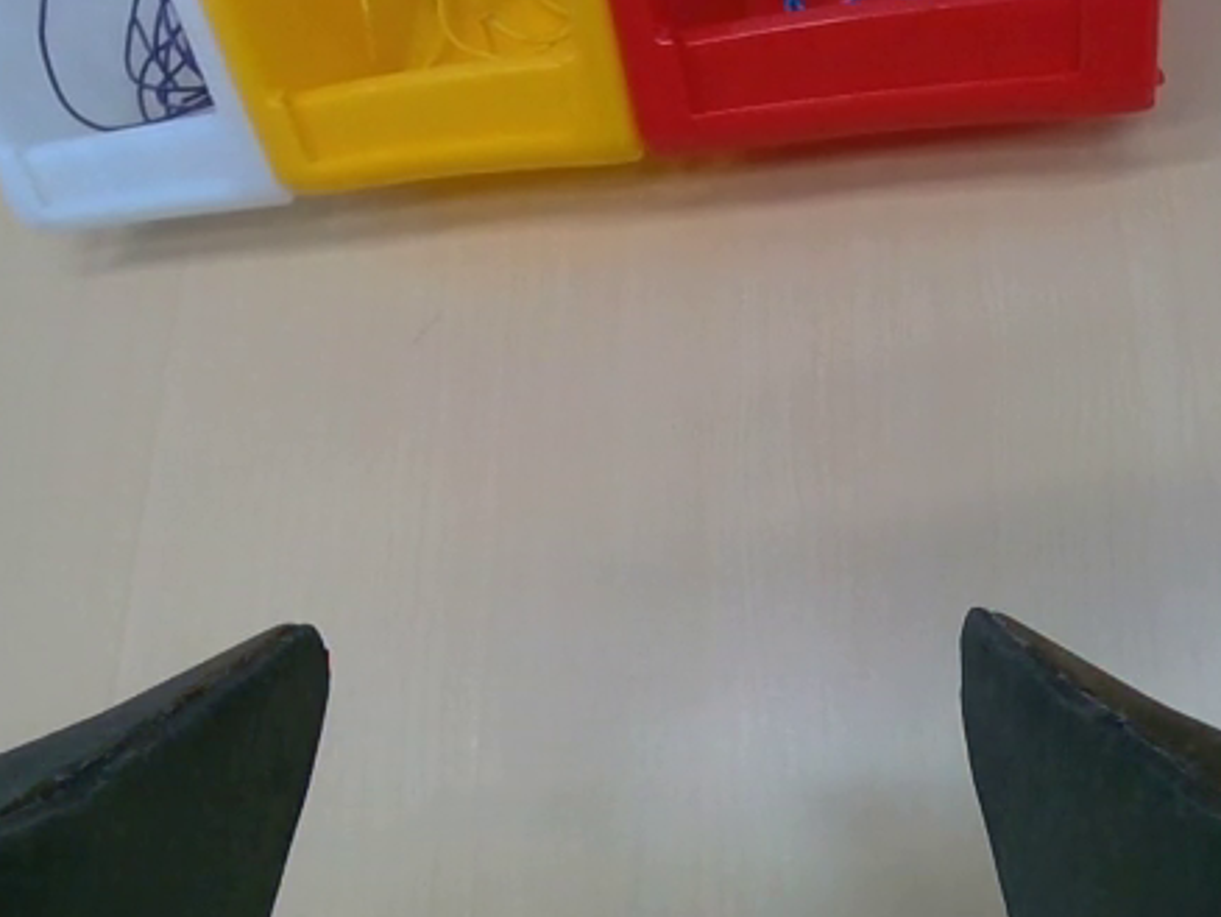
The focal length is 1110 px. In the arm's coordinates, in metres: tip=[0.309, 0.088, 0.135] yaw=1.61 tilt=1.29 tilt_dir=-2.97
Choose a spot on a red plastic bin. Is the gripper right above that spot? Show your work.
Red plastic bin: at (1035, 23)
Where the gripper would land: (859, 759)
Gap right in the picture ≈ 0.062 m
Gap up in the picture ≈ 0.141 m
Picture right, in the arm's axes = (cos(yaw), sin(yaw)) = (cos(1.61), sin(1.61)) = (-0.039, 0.999)
Picture up, in the arm's axes = (-sin(yaw), cos(yaw)) = (-0.999, -0.039)
Move = gap right × picture right + gap up × picture up = 0.062 × (-0.039, 0.999) + 0.141 × (-0.999, -0.039) = (-0.143, 0.056) m
Goal = tip + move = (0.309, 0.088) + (-0.143, 0.056) = (0.166, 0.144) m
Distance to move = √((-0.143)² + 0.056²) = 0.154 m
Lined up (within 0.02 m)? 0.154 ≥ 0.02, so no
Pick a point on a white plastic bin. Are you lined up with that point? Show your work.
White plastic bin: at (68, 174)
Where the gripper would land: (859, 759)
Gap right in the picture ≈ -0.224 m
Gap up in the picture ≈ 0.189 m
Picture right, in the arm's axes = (cos(yaw), sin(yaw)) = (cos(1.61), sin(1.61)) = (-0.039, 0.999)
Picture up, in the arm's axes = (-sin(yaw), cos(yaw)) = (-0.999, -0.039)
Move = gap right × picture right + gap up × picture up = -0.224 × (-0.039, 0.999) + 0.189 × (-0.999, -0.039) = (-0.180, -0.231) m
Goal = tip + move = (0.309, 0.088) + (-0.180, -0.231) = (0.129, -0.143) m
Distance to move = √((-0.180)² + (-0.231)²) = 0.293 m
Lined up (within 0.02 m)? 0.293 ≥ 0.02, so no
